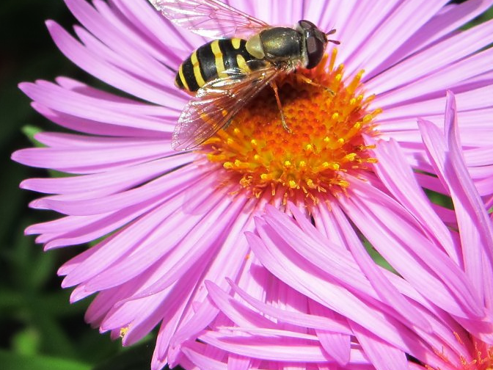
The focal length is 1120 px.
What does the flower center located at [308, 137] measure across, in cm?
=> Around 1.1 cm
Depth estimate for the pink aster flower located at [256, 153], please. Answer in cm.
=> Around 7.3 cm
